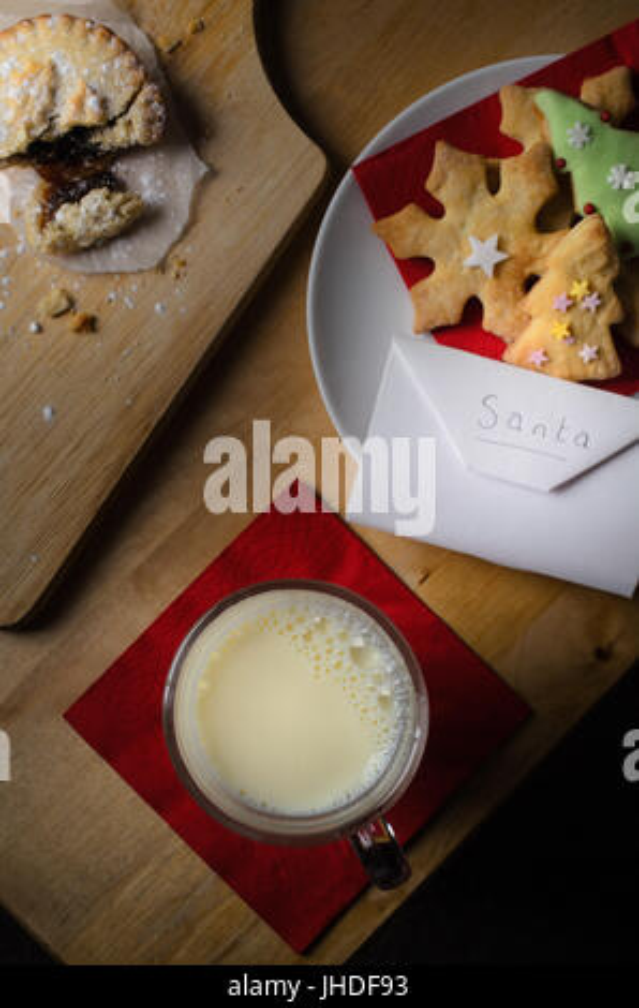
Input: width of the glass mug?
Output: roughly 91 mm
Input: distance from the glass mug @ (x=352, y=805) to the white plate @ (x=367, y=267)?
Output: roughly 193 mm
